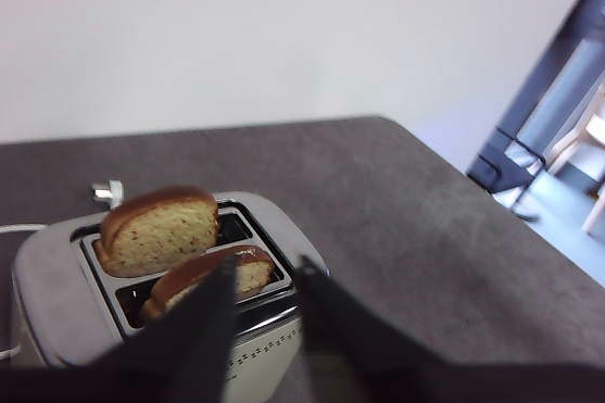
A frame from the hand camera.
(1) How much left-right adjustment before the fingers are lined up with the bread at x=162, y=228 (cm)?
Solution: Left: 8.7 centimetres
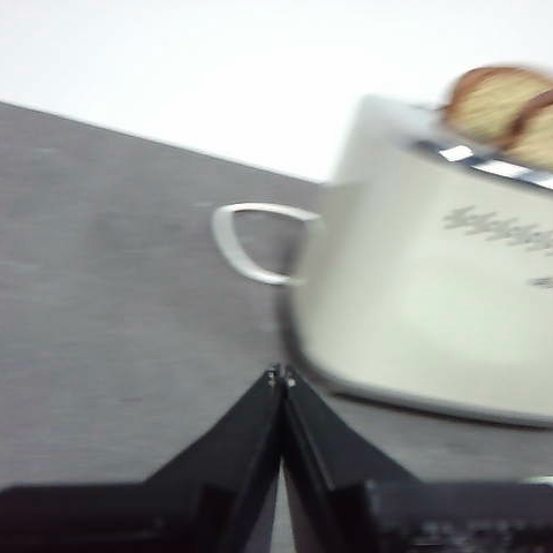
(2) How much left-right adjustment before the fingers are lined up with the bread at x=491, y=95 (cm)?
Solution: Right: 14.6 centimetres
